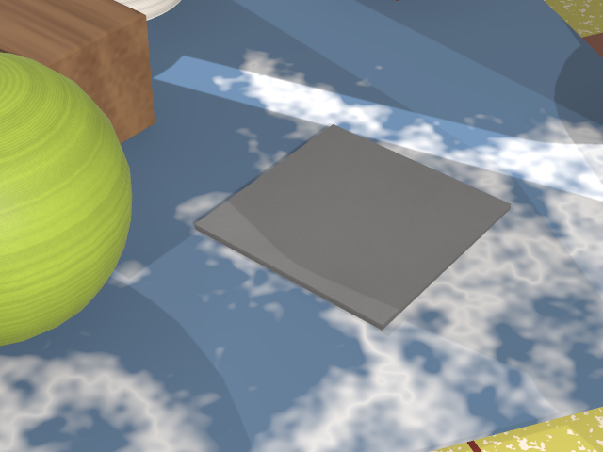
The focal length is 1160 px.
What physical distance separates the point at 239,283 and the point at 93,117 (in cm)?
6.9

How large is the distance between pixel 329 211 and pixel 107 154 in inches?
3.47

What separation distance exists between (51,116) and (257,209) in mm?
92

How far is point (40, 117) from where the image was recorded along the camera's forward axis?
0.913ft

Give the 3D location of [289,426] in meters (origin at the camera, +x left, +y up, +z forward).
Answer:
(0.003, -0.050, 0.293)

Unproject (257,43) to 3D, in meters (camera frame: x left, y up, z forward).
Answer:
(0.017, 0.069, 0.438)

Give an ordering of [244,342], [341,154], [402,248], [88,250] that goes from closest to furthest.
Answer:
1. [88,250]
2. [244,342]
3. [402,248]
4. [341,154]

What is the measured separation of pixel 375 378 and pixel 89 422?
0.246 ft

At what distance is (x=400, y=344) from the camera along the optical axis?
316 millimetres

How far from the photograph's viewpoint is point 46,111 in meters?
0.28

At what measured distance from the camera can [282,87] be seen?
41.5cm

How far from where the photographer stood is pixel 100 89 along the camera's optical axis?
1.202 ft

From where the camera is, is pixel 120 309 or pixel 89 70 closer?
pixel 120 309

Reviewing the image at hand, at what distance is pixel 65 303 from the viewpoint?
28.9 cm

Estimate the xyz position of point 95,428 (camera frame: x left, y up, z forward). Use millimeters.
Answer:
(52, -51, 291)

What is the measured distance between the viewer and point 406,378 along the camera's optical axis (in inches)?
12.05

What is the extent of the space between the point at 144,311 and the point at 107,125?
0.183 ft

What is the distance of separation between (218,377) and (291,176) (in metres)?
0.09

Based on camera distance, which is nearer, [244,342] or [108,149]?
[108,149]

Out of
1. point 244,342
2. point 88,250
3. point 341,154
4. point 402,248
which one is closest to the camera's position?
point 88,250

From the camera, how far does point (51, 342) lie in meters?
0.32

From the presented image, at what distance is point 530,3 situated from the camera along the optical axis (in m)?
0.47

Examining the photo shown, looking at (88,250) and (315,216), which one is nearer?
(88,250)
